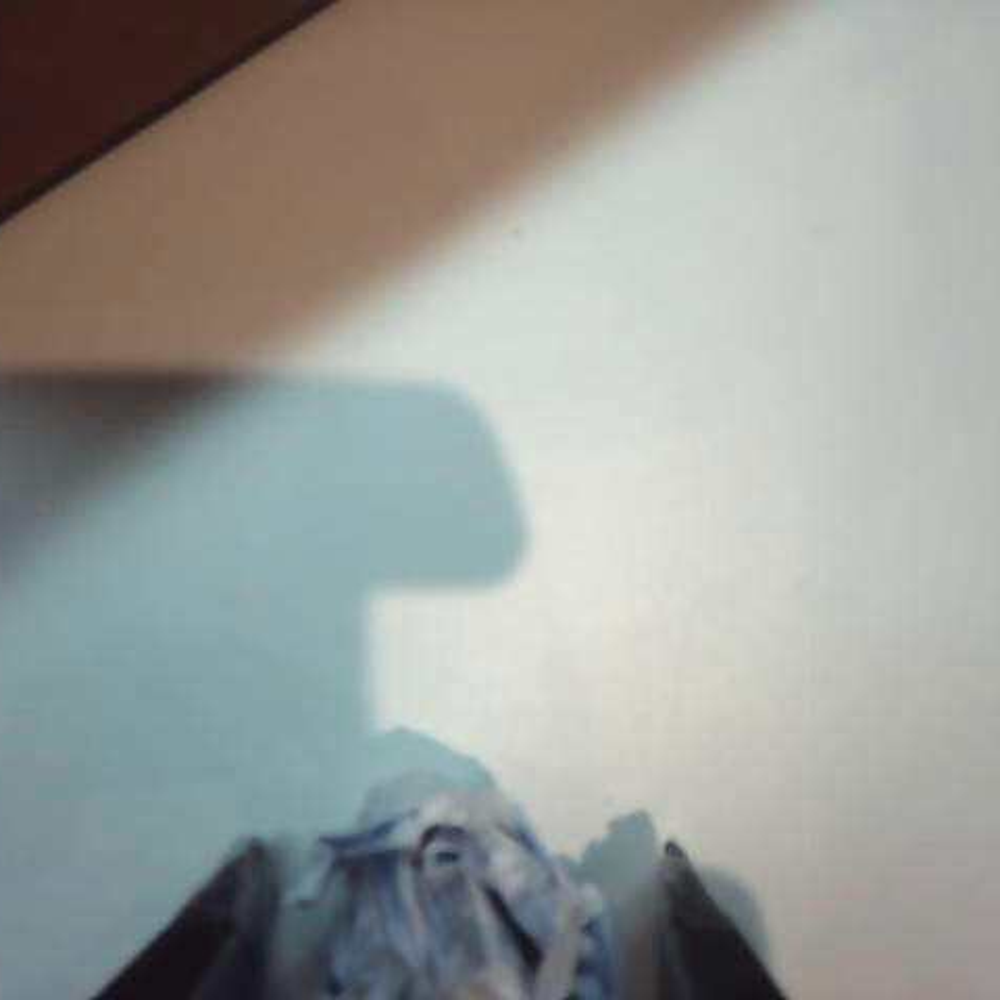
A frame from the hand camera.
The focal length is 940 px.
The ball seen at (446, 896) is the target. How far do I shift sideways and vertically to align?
0.2cm left, 0.9cm down
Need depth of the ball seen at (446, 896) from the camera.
10.3cm
